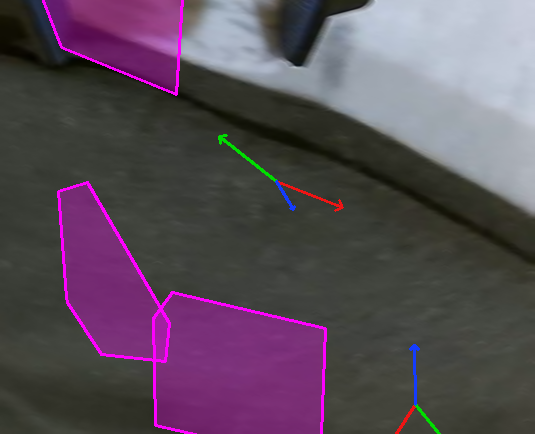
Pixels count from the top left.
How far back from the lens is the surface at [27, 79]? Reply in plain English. The photo places the surface at [27, 79] at a depth of 12.2 centimetres.
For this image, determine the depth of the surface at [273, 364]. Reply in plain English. From the viewpoint of this photo, the surface at [273, 364] is 14.1 centimetres away.
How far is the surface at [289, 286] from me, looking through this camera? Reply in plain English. The surface at [289, 286] lies at roughly 13.0 centimetres from the camera.
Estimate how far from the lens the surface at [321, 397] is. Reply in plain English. Looking through the camera, the surface at [321, 397] is about 14.1 centimetres away.
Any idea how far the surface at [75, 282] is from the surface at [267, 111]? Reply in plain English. The actual distance between the surface at [75, 282] and the surface at [267, 111] is close to 7.9 centimetres.
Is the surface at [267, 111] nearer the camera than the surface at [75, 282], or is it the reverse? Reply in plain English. Comparing the surface at [267, 111] and the surface at [75, 282], the smaller distance from the camera belongs to the surface at [267, 111].
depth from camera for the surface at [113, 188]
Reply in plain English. Relative to the camera, the surface at [113, 188] sits at a depth of 13.1 centimetres.
